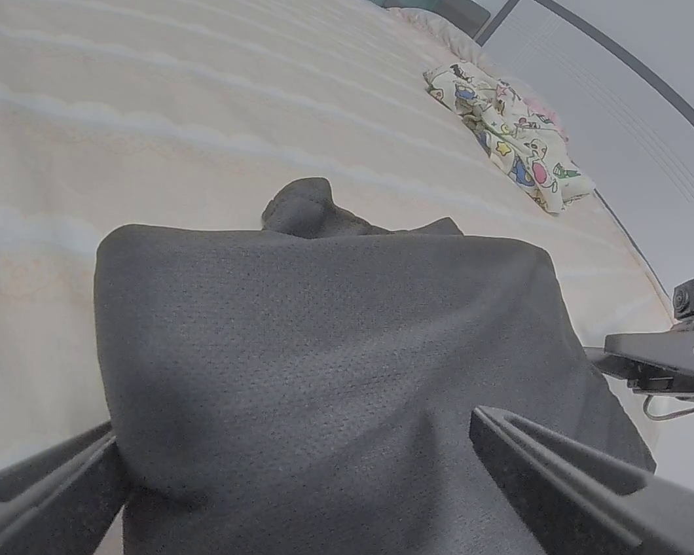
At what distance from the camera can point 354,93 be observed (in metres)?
0.312

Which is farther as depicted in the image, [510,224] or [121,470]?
[510,224]

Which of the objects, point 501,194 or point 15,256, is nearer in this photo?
point 15,256

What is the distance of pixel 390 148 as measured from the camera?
0.277 meters

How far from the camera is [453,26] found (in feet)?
3.439

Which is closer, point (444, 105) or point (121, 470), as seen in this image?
point (121, 470)

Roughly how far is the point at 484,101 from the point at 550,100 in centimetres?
89.0

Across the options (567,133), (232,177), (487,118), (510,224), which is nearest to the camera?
(232,177)

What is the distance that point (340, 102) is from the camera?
27.7 centimetres

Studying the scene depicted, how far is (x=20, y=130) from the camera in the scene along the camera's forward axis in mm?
97

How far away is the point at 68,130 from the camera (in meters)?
0.112

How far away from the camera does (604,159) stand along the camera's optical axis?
966mm

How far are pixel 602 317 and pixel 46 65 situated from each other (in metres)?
0.577

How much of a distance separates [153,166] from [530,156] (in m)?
0.493

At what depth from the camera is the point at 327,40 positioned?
1.286 ft

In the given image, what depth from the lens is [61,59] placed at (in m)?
0.127

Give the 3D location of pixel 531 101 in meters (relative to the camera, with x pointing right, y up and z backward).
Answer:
(0.368, 0.335, -0.573)

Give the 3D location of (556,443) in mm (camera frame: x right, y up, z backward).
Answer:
(49, -39, -69)

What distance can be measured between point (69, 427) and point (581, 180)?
1.990 feet

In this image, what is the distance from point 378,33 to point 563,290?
2.073 ft

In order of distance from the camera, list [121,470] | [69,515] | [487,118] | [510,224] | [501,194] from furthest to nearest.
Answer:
[487,118]
[501,194]
[510,224]
[121,470]
[69,515]

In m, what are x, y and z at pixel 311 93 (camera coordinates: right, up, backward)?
(-0.028, 0.153, -0.257)

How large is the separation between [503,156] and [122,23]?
48.3cm
